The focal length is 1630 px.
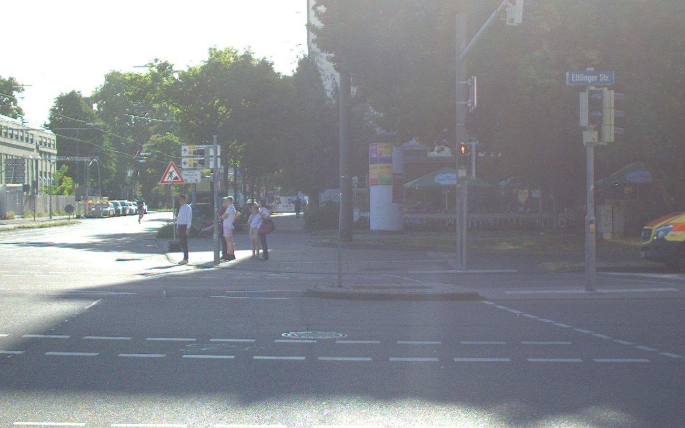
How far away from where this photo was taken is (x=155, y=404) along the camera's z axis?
12654 mm

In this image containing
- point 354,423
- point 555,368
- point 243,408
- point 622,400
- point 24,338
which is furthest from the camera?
point 24,338

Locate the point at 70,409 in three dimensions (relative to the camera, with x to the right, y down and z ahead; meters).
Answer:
(-2.04, 1.46, 12.19)

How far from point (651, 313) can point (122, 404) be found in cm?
1101

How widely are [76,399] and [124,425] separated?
63.9 inches

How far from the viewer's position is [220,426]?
1146cm

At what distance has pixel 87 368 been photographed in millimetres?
15155

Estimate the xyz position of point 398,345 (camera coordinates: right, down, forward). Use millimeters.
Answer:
(614, 1441, 17979)

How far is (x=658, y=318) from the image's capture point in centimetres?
2114

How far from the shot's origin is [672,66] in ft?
144

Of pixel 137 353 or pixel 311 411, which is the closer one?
pixel 311 411

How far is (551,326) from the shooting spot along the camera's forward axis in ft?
65.8

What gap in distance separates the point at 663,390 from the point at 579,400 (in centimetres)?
119

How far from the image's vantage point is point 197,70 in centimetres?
7853

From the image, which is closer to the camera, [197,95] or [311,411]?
[311,411]

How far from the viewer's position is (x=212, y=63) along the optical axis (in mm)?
79261

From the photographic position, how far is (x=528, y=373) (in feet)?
50.5

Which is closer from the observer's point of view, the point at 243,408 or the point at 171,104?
the point at 243,408

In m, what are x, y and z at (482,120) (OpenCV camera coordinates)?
(3.87, -2.57, 45.25)

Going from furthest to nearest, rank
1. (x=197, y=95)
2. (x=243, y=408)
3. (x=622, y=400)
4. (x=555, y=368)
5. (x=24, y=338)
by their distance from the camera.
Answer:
(x=197, y=95), (x=24, y=338), (x=555, y=368), (x=622, y=400), (x=243, y=408)

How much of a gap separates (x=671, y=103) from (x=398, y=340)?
2728cm

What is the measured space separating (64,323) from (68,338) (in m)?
1.96

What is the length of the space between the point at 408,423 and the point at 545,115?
35.8 metres
